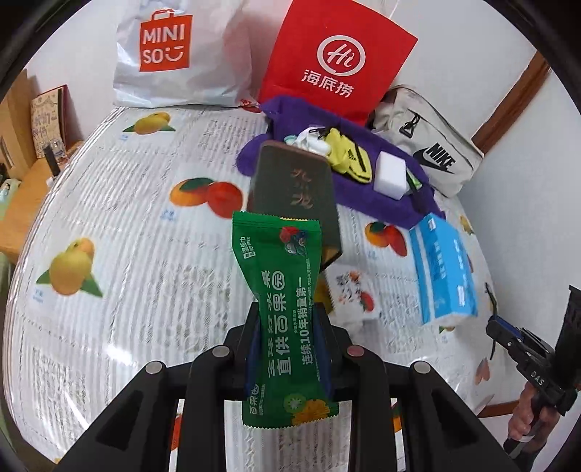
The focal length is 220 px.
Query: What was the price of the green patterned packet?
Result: The photo does not show its price.
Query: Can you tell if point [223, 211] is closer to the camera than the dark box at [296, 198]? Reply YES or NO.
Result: NO.
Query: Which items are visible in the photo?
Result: Visible are a green patterned packet, a dark box, a blue and white item, a purple cloth, several bags and a tablecloth printed with fruit.
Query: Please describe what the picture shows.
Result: A black gripper is positioned at a green patterned packet above a table covered with a fruit-print cloth, with a dark box, a purple cloth and several bags further back.
